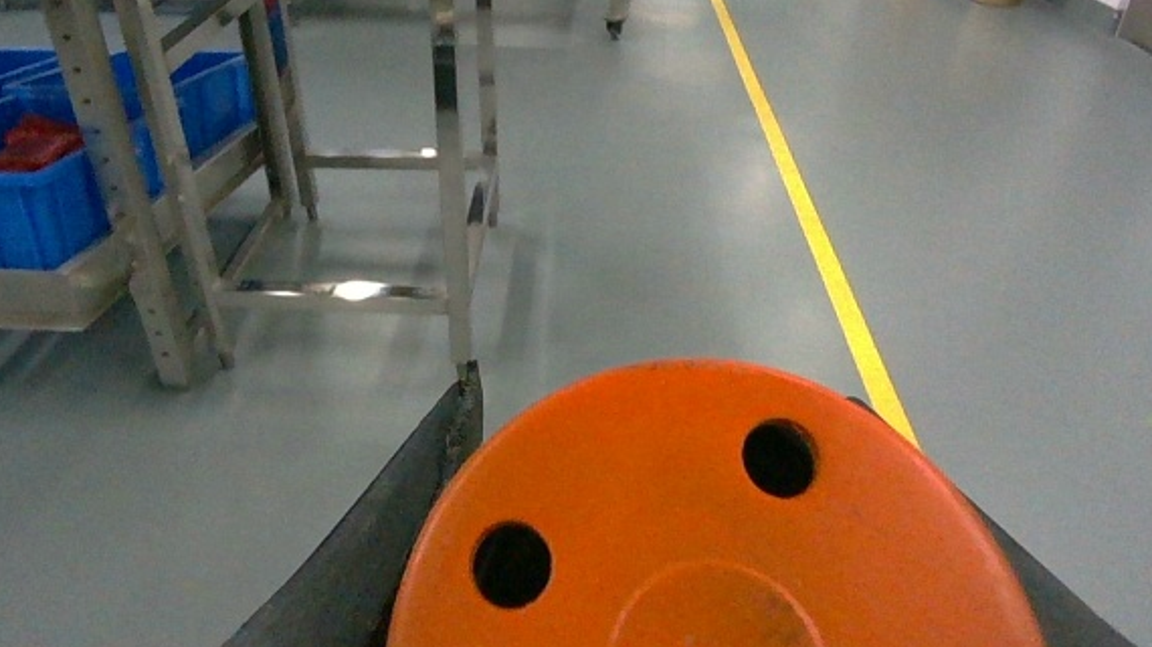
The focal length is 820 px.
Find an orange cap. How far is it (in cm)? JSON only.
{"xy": [722, 550], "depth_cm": 7.0}
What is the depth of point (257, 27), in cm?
178.5
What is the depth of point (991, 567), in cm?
6.8
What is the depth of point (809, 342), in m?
1.714
